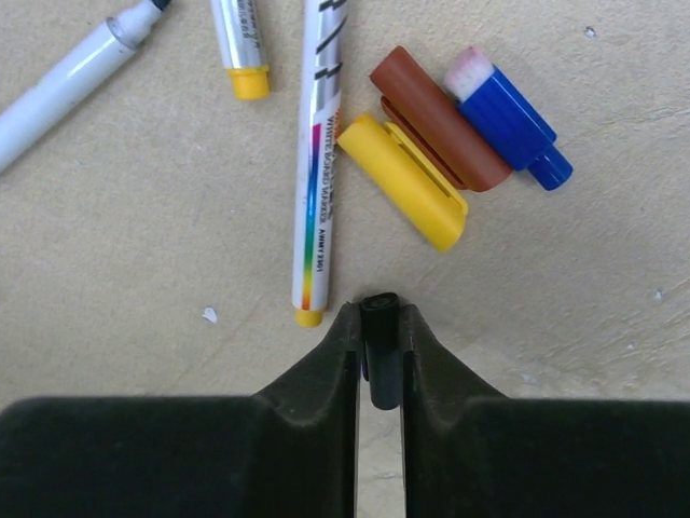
Operator: If the wrist rolled 180 degrees so the camera is upside down, would the white pen seen at [109, 45] show up to the left or right of the cap seen at [382, 150]?
Robot: Right.
Operator: If the arm reached for the image centre instead of the white pen seen at [109, 45], which way would it be off from the white pen seen at [109, 45], left or right?
Robot: Right.
